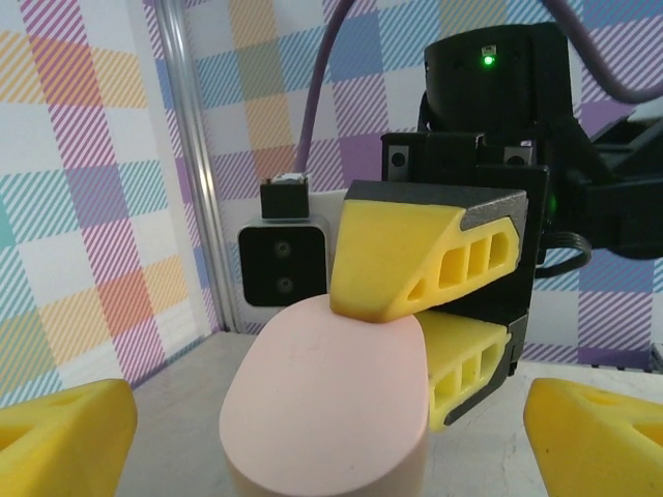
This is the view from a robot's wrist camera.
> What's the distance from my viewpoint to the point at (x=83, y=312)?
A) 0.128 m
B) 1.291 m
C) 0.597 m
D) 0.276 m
C
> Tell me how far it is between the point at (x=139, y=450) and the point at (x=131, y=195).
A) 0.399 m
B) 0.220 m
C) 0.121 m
A
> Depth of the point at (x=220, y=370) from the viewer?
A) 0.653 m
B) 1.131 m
A
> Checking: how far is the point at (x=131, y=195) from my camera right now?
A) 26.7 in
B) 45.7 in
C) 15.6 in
A
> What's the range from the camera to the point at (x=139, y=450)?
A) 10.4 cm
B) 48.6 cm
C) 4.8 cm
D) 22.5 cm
B
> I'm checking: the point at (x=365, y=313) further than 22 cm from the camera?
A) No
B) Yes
A
